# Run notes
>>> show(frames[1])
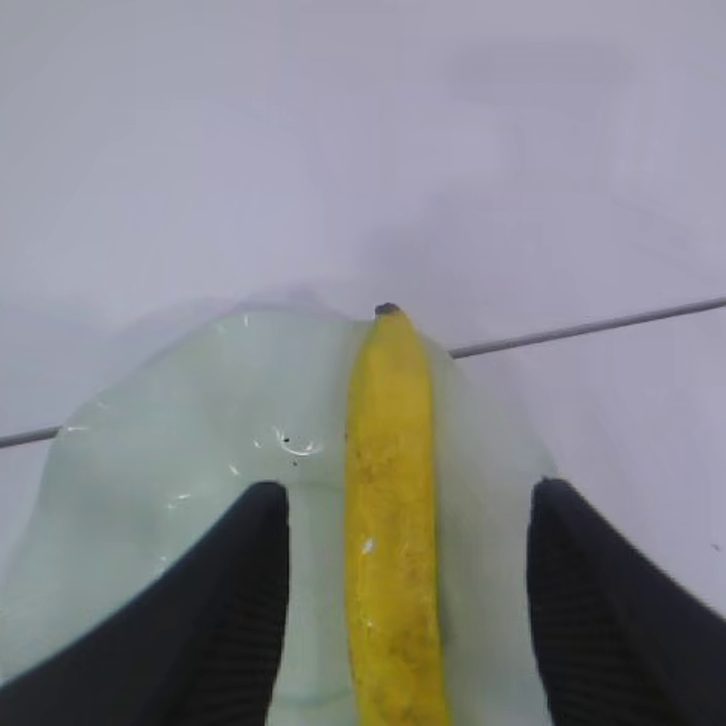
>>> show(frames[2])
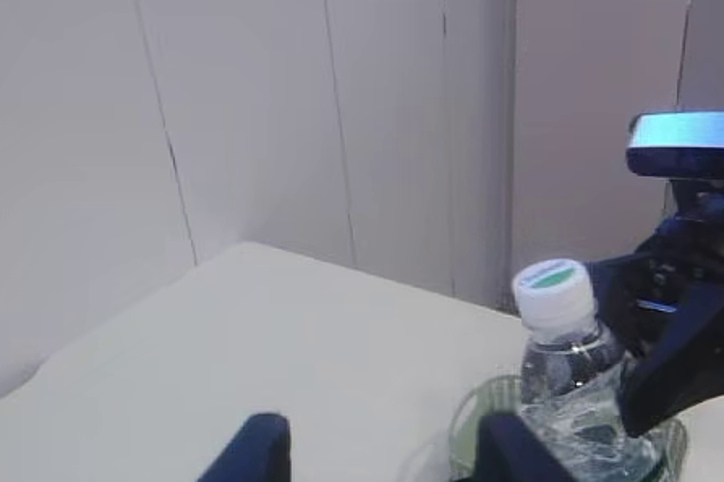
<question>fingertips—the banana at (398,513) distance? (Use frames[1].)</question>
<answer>The straight-line distance between the gripper tips and the banana at (398,513) is 0.182 m.</answer>
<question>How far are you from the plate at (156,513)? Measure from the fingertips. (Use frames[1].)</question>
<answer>Distance from the claw tips to the plate at (156,513) is estimated at 0.227 m.</answer>
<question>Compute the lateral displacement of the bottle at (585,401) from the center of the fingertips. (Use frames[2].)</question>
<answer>To be in line with the bottle at (585,401), the fingertips should slide 0.096 m right.</answer>
